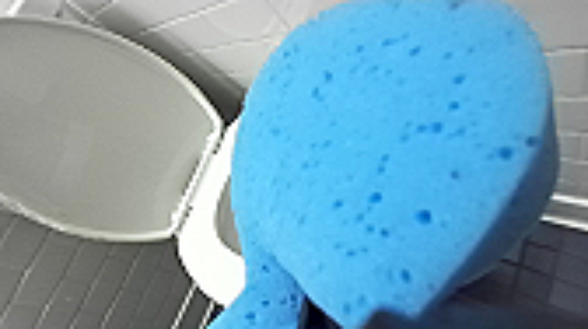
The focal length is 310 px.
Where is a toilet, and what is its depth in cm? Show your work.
Pixel: (117, 141)
Edges: (85, 235), (164, 59)
Apparent size = √((164 − 85)² + (235 − 59)²) = 193 px
Actual size ≈ 36.0 cm
Depth = focal length × actual size / apparent size = 310 × 36.0 / 193 = 57.8 cm
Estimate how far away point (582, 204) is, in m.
0.558
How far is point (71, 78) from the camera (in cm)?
53.6
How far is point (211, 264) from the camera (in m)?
0.543
